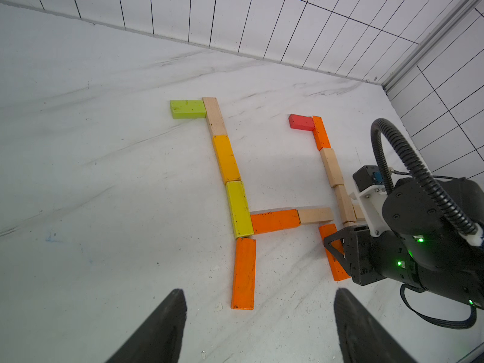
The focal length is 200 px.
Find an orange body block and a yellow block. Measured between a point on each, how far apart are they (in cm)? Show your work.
Orange body block: at (319, 132), depth ≈ 48.2 cm
Yellow block: at (234, 187), depth ≈ 34.2 cm
Offset across the image ≈ 21.8 cm
Depth offset = 48.2 - 34.2 = 14.0 cm
Straight-line distance = sqrt(offset across the image^2 + depth offset^2) = sqrt(21.8^2 + 14.0^2) = 25.9 cm
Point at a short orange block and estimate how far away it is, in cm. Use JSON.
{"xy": [283, 220], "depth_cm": 34.9}
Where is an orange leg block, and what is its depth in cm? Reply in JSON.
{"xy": [339, 277], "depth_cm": 34.4}
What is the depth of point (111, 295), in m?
0.241
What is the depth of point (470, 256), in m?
0.163
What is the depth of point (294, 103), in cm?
51.3
